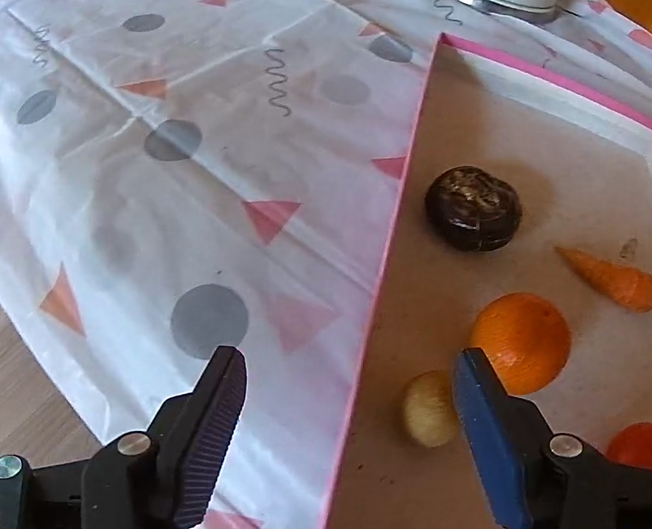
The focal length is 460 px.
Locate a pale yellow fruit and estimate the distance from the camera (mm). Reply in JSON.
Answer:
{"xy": [428, 408], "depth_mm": 139}

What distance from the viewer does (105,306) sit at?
7.03 inches

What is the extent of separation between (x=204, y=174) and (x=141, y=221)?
0.126 feet

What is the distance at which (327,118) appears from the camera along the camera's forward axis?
24.5 centimetres

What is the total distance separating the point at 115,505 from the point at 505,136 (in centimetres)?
26.8

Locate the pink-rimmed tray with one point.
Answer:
(389, 239)

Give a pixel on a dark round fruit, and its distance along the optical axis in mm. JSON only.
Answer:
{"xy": [473, 208], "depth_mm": 189}

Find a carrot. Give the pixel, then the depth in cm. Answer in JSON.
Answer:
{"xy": [616, 278], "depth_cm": 19.1}

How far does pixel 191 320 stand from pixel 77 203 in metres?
0.085

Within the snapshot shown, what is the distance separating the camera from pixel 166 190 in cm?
20.1

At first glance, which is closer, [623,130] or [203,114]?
[203,114]

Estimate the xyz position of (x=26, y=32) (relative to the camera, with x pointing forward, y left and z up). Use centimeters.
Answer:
(26.3, 23.8, 17.5)

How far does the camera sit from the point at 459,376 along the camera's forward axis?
0.111m

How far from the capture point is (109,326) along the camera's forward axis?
0.177 m

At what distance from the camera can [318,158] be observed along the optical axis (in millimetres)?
226

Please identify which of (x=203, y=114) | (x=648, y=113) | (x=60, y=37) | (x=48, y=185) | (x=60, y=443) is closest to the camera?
(x=60, y=443)

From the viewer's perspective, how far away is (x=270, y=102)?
0.245 metres

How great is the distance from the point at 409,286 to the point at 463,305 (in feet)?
0.082

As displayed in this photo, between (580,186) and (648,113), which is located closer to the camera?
(580,186)

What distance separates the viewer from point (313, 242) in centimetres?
19.7

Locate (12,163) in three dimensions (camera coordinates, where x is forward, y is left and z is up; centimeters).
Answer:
(20.7, 17.8, 5.4)
